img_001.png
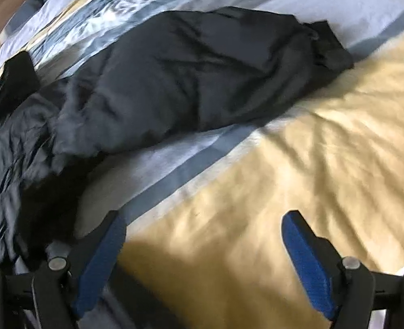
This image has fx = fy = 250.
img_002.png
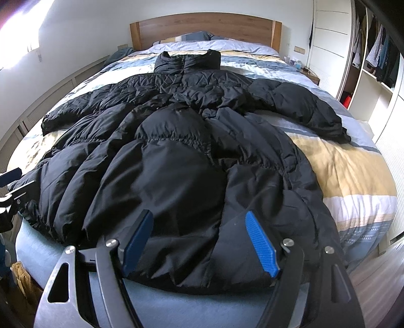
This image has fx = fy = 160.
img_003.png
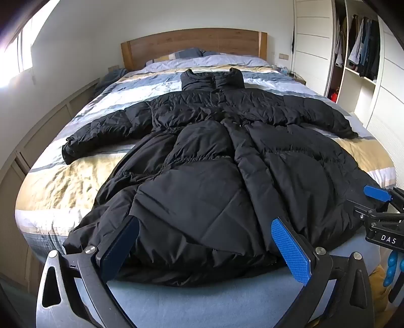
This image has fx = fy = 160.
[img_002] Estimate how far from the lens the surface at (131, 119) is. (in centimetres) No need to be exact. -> 26 cm or so.
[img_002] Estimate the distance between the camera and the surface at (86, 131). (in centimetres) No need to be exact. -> 25 cm.
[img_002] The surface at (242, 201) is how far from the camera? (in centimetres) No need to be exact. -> Roughly 17 cm.
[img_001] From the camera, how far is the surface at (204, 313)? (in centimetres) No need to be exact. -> That's 16 cm.
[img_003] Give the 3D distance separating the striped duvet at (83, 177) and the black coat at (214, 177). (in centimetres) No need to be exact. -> That's roughly 36 cm.
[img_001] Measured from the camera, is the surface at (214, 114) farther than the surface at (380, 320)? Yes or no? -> yes
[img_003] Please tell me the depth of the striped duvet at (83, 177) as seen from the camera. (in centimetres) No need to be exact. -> I'd estimate 32 cm.
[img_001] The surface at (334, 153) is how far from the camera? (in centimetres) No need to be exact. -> Around 19 cm.
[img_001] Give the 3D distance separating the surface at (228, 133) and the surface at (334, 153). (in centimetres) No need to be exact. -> I'd say 10 cm.
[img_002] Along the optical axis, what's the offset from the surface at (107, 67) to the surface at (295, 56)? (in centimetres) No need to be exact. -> The surface at (295, 56) is farther by 43 cm.
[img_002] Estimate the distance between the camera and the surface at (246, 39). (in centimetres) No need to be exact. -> It's roughly 137 cm from the lens.
